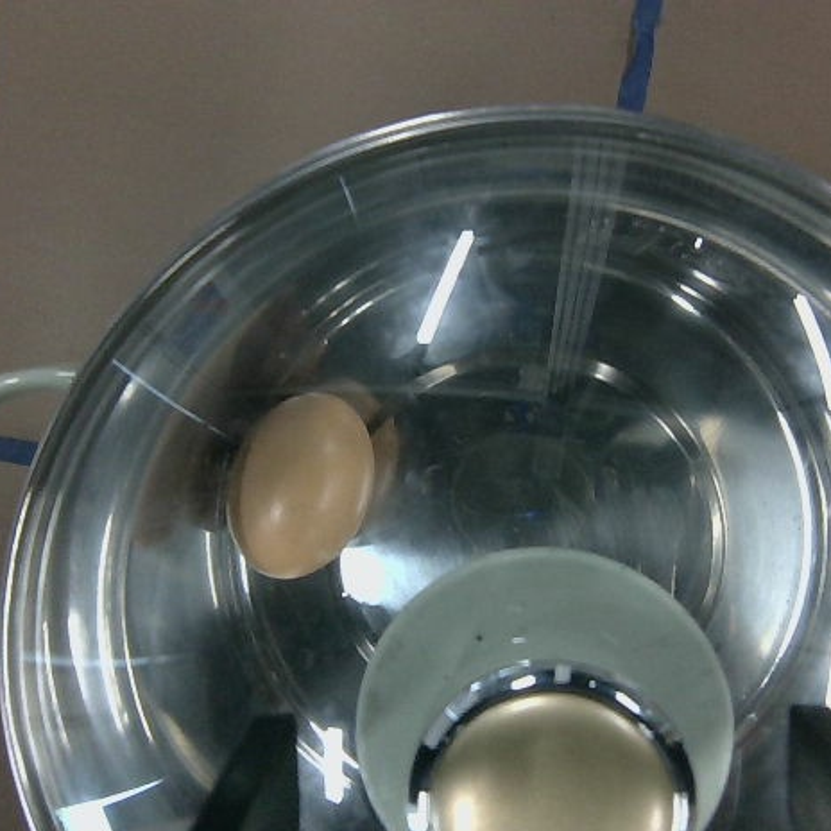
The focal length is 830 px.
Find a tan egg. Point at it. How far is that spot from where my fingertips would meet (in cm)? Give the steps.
Where the fingertips would meet: at (535, 729), depth ≈ 16.0 cm
Tan egg: at (305, 461), depth ≈ 24.6 cm
Forward = object depth - fingertip depth = 24.6 - 16.0 = 8.6 cm
Right of the fingertips ≈ -6.2 cm
Down from the fingertips ≈ -4.8 cm
Total distance = √(forward² + right² + down²) = √(8.6² + (-6.2)² + (-4.8)²) = 11.6 cm
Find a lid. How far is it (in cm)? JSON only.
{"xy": [616, 341], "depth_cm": 27.0}
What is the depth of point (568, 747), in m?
0.126
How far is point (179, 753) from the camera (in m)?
0.220
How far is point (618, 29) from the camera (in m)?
0.301
